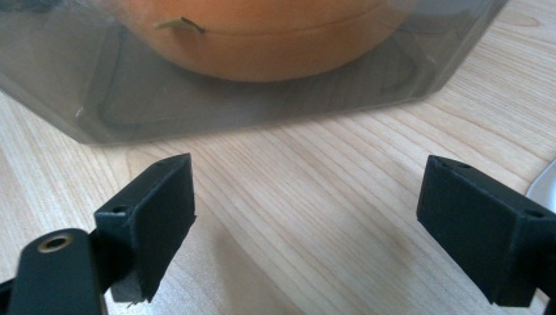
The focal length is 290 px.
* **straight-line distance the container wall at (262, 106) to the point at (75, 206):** 96 millimetres.
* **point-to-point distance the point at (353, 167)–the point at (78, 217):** 123 millimetres.
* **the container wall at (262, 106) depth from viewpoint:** 129 millimetres.
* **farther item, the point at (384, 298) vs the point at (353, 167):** The point at (353, 167).
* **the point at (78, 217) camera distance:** 124 millimetres.
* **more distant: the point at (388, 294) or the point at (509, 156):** The point at (509, 156).
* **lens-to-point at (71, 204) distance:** 128 millimetres.
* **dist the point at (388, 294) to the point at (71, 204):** 138 millimetres.
